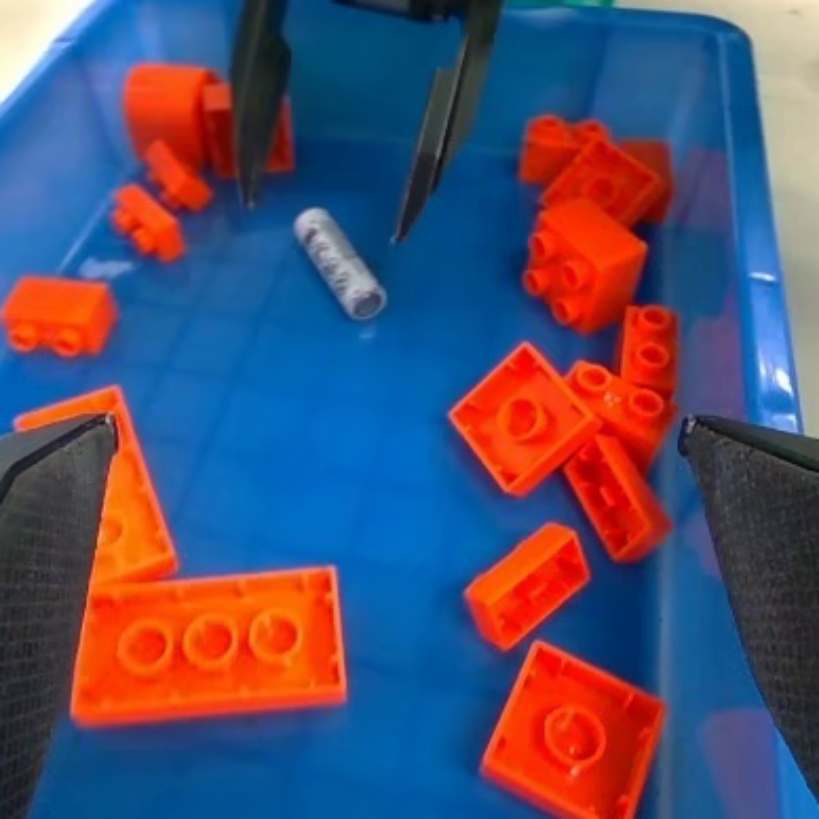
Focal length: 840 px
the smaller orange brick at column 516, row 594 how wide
16 mm.

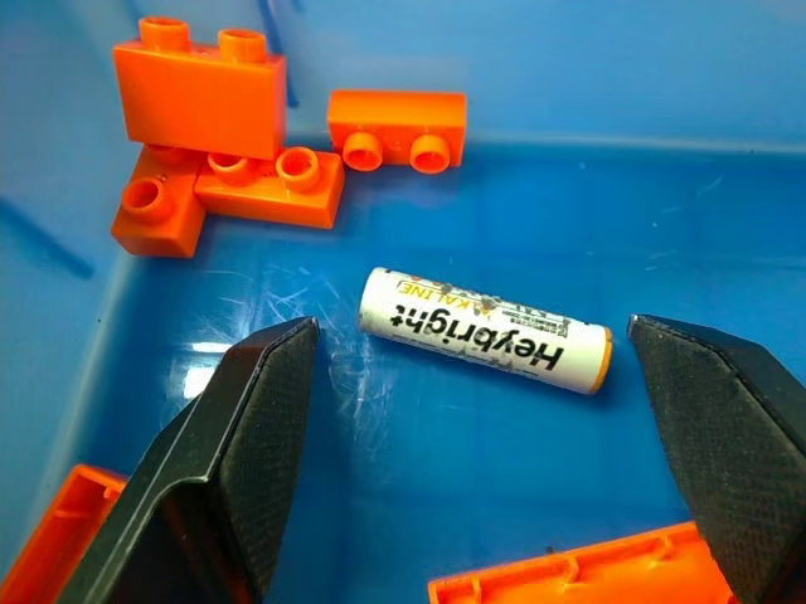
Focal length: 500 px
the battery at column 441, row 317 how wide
13 mm.

